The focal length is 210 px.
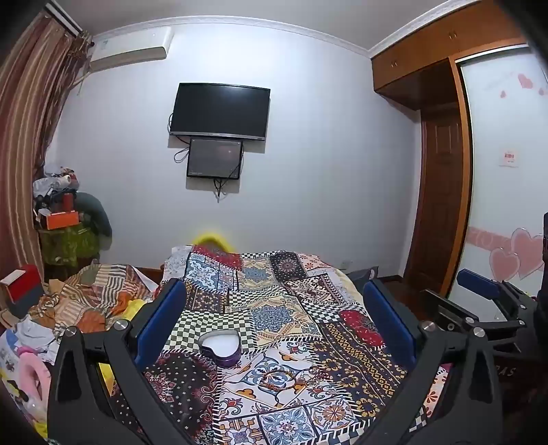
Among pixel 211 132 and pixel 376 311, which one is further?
pixel 211 132

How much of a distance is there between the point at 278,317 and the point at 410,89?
2150 mm

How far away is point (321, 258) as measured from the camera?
6.015 ft

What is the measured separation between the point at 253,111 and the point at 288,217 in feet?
2.882

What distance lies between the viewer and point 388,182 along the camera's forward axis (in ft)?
6.082

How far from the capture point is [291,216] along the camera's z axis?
169.7 centimetres

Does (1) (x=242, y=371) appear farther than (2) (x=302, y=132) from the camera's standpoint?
No

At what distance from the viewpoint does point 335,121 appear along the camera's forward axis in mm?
1631

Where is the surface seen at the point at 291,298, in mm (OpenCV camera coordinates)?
(55, 255, 656)

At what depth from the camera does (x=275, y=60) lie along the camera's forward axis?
1.417 m

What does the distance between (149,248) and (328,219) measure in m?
1.525

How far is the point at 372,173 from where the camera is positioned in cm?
179.3

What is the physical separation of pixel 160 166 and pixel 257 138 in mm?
768

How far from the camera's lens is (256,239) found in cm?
167.2

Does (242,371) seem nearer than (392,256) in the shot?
Yes

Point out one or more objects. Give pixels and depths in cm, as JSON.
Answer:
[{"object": "black TV", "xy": [219, 111], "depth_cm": 136.1}, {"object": "purple heart-shaped box", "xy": [220, 346], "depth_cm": 39.7}, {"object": "jewelry", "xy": [291, 377], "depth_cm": 30.4}, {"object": "patchwork blanket", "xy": [342, 342], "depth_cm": 43.0}, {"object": "bed", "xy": [274, 301], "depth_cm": 62.7}]

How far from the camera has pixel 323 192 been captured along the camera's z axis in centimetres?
172.1

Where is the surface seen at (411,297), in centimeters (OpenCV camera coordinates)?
(136.4, 76.7, 165.9)
